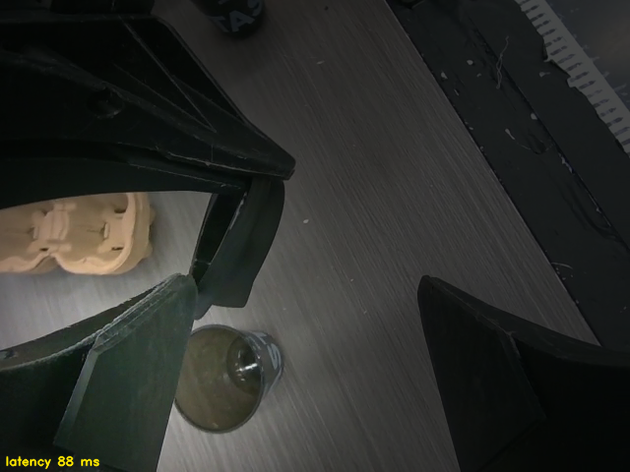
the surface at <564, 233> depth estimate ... 0.354 m
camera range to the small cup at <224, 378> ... 0.384 m
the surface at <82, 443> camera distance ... 0.076 m
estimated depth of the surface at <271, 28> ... 0.468 m
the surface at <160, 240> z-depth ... 0.464 m
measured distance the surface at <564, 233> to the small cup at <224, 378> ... 0.353 m
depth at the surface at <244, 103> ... 0.462 m
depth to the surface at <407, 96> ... 0.412 m
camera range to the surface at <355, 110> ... 0.425 m
